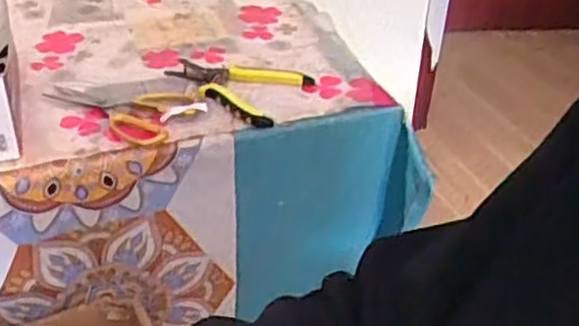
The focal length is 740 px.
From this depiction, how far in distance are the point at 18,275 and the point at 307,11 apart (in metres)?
0.518

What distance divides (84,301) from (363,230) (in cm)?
34.2

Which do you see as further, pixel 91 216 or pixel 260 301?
pixel 260 301

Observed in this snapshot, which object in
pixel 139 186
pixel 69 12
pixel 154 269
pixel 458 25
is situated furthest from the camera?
pixel 458 25

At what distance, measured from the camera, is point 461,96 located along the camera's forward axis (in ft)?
5.743

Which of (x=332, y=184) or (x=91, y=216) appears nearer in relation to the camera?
(x=91, y=216)

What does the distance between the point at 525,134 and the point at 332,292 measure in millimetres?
1435

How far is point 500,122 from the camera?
1722 millimetres

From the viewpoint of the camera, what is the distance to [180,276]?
2.809 feet

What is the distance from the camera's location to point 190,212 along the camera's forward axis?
0.809 meters

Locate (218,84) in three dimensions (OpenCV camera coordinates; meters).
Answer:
(-0.081, -0.088, 0.833)

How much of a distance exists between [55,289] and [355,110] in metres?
0.389

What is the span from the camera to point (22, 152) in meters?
0.725

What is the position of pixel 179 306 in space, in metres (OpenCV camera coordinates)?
(-0.134, 0.175, 0.884)

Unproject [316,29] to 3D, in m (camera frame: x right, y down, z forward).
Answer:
(0.034, -0.174, 0.983)

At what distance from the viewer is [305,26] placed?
986mm

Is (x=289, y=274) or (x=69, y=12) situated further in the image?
(x=69, y=12)

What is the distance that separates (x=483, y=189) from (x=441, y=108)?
0.223m

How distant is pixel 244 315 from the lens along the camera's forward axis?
91.0 cm

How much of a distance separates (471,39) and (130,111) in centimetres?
136.8

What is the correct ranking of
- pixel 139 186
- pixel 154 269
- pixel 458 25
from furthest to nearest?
pixel 458 25 → pixel 154 269 → pixel 139 186

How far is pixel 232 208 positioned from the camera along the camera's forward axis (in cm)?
82.9

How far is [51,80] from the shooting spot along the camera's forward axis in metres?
0.855
